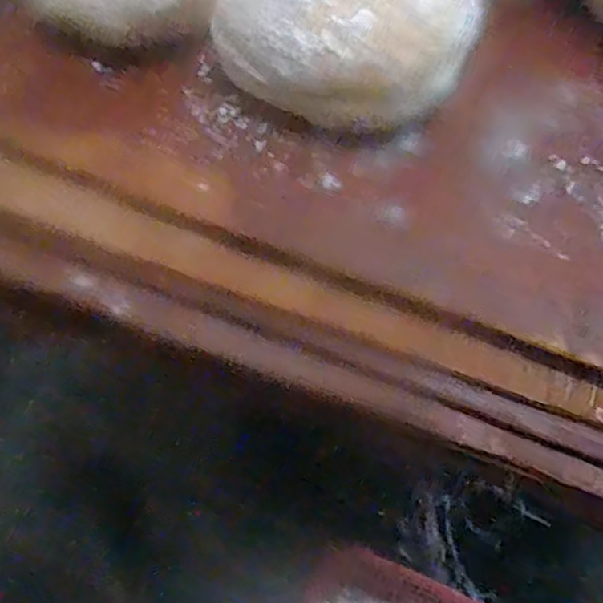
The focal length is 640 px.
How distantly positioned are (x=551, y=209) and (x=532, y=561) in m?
0.587

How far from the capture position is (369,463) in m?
0.735

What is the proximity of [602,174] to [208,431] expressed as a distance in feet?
1.915

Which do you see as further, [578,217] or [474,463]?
[474,463]

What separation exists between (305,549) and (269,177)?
57.9cm

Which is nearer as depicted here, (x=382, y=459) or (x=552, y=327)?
(x=552, y=327)

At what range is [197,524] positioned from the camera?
0.713 metres

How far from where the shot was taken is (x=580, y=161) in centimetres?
22.6

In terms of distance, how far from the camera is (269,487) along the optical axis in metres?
0.731

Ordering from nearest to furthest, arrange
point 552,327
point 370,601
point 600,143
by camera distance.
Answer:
point 552,327, point 600,143, point 370,601

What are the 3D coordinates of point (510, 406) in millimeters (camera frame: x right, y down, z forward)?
(66, 33, 206)

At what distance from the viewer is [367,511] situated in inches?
28.39

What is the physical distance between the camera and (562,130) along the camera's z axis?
23.2 cm

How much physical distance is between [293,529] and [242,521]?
5.7 centimetres

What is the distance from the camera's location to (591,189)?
0.221 meters

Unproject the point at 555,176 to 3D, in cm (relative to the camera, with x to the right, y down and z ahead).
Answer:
(8.7, -4.3, 22.3)

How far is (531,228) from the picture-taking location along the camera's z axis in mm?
214

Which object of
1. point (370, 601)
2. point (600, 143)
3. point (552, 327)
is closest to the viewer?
point (552, 327)

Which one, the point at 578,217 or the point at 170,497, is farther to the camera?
the point at 170,497

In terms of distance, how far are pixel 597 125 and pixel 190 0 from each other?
153 millimetres

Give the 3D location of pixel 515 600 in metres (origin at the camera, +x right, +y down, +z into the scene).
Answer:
(0.223, 0.313, 0.686)

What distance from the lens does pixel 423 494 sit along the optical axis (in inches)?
28.58
